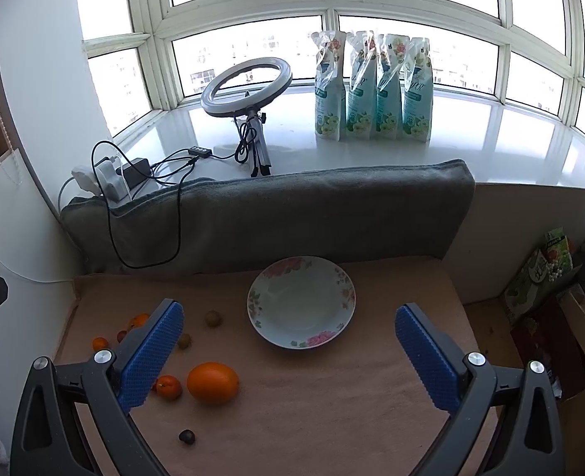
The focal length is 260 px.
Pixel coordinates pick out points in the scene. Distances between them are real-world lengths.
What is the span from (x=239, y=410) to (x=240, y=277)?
0.819ft

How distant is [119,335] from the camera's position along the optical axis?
1.228ft

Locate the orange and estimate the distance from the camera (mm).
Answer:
(212, 382), 293 mm

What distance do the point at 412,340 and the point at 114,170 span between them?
52.4 cm

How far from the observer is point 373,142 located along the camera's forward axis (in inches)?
18.45

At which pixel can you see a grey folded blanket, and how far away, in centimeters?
(286, 213), 37.9 centimeters

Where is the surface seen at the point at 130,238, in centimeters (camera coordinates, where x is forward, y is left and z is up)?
(39.9, 29.4, -0.4)

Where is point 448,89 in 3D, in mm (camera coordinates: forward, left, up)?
(863, -720, 669)

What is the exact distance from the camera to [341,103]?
427 millimetres

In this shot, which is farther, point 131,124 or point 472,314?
point 131,124

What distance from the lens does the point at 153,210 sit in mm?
376

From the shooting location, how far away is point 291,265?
46.4 centimetres

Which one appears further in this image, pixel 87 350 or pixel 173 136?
pixel 173 136

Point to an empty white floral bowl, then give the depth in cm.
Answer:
(301, 301), 43.1 cm

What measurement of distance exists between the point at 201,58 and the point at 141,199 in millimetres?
842

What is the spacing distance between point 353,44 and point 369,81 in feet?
0.297

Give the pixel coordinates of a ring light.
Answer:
(246, 88)

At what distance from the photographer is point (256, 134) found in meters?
0.422

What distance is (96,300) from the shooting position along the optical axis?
454 mm

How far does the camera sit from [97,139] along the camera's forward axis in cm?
51.2

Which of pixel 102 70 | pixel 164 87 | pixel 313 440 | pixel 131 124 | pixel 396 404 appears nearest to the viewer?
pixel 313 440
